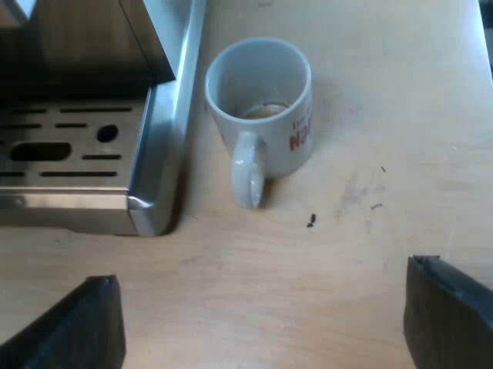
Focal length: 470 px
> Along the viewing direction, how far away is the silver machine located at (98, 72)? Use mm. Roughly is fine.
Roughly 418 mm.
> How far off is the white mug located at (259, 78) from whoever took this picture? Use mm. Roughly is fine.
Roughly 402 mm.
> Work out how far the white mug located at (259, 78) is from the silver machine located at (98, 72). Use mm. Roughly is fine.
Roughly 143 mm.
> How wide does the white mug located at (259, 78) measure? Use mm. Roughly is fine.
Roughly 74 mm.
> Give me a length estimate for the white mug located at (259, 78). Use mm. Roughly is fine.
Roughly 118 mm.
